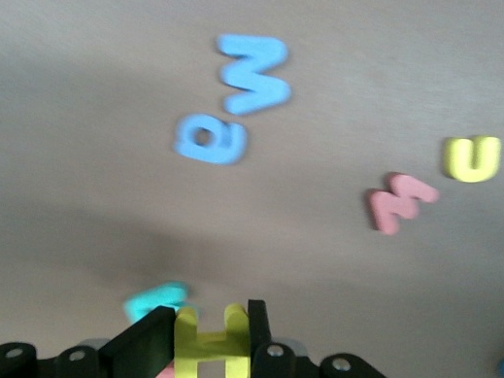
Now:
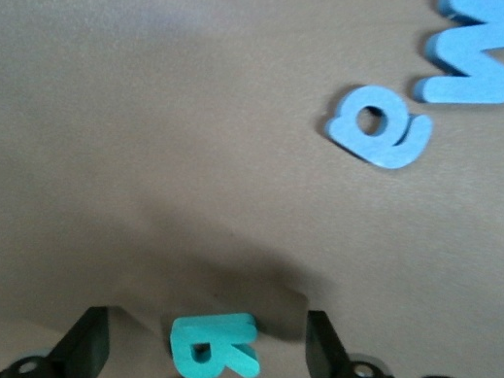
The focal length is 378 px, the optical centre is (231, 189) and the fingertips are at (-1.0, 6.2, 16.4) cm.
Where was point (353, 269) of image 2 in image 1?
[234, 232]
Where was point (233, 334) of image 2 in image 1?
[168, 297]
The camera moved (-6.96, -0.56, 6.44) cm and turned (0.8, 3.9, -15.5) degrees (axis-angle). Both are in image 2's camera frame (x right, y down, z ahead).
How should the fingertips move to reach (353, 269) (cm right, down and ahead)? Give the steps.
In image 1: (234, 232)
Lens distortion: small
Without the rotation = (234, 232) rotated by (-0.8, -3.9, 15.5) degrees = (196, 233)
Disparity in x = 196 - 353 = -157 px
Pixels from centre = 196 - 231 = -35 px
Depth = (focal length * move right - pixels from centre * move ahead) / disparity = (378 * (-6.96) - (-35) * 6.44) / (-157) = (-2630.88 - (-225.4)) / (-157) = -2405.48 / (-157) = 15.3 cm
Right of the camera = (x - centre x) * depth / focal length = (353 - 231) * 15.3 / 378 = 4.9 cm
Down from the camera = (y - centre y) * depth / focal length = (269 - 189) * 15.3 / 378 = 3.2 cm
From the fingertips = (right, down, depth) - fingertips = (4.9, 3.2, 15.3) - (-1.0, 6.2, 16.4) = (5.9, -3.0, -1.1) cm
Between the fingers? no
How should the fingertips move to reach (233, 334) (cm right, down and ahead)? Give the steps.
In image 1: (168, 297)
Lens distortion: small
Without the rotation = (168, 297) rotated by (-0.8, -3.9, 15.5) degrees = (113, 280)
Disparity in x = 113 - 233 = -120 px
Pixels from centre = 113 - 231 = -118 px
Depth = (focal length * move right - pixels from centre * move ahead) / disparity = (378 * (-6.96) - (-118) * 6.44) / (-120) = (-2630.88 - (-759.92)) / (-120) = -1870.96 / (-120) = 15.6 cm
Right of the camera = (x - centre x) * depth / focal length = (233 - 231) * 15.6 / 378 = 0.1 cm
Down from the camera = (y - centre y) * depth / focal length = (334 - 189) * 15.6 / 378 = 6.0 cm
From the fingertips = (right, down, depth) - fingertips = (0.1, 6.0, 15.6) - (-1.0, 6.2, 16.4) = (1.1, -0.2, -0.8) cm
Between the fingers? yes
